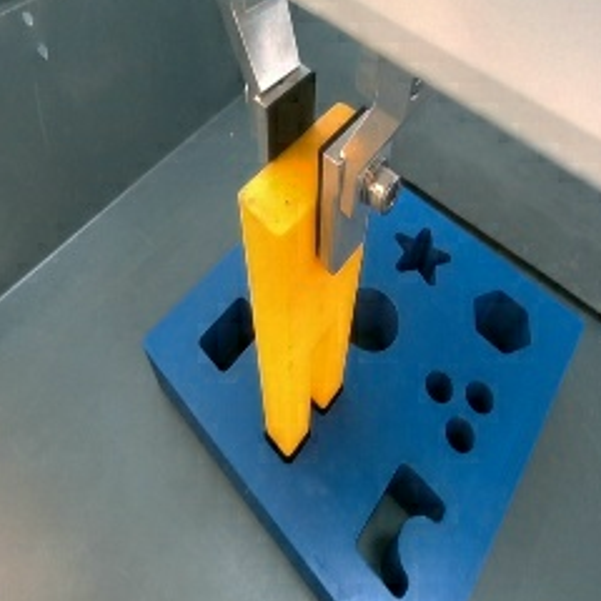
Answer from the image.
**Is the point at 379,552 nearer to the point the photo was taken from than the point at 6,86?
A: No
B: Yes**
B

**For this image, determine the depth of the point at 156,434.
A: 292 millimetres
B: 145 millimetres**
A

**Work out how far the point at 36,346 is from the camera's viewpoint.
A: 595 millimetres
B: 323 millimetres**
B

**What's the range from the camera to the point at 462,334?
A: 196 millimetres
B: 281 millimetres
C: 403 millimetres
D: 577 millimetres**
B

